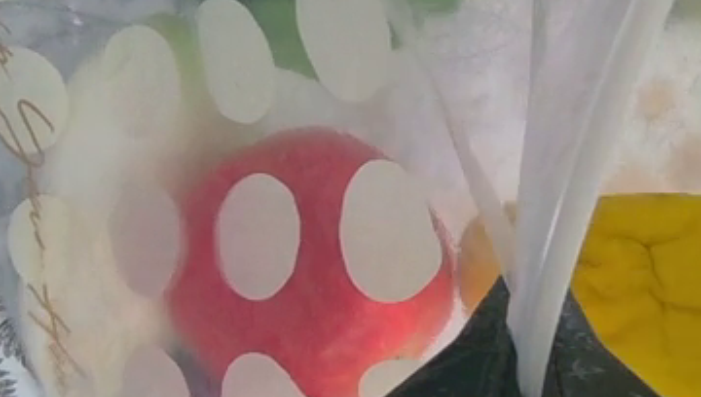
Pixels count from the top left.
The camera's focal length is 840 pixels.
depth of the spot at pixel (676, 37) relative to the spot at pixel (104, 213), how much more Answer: 0.077m
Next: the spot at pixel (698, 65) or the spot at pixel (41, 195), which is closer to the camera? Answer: The spot at pixel (41, 195)
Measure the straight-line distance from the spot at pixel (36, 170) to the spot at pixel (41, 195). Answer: 0.008m
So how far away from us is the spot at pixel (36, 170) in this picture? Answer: 0.300m
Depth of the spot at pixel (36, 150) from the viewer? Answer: 0.299m
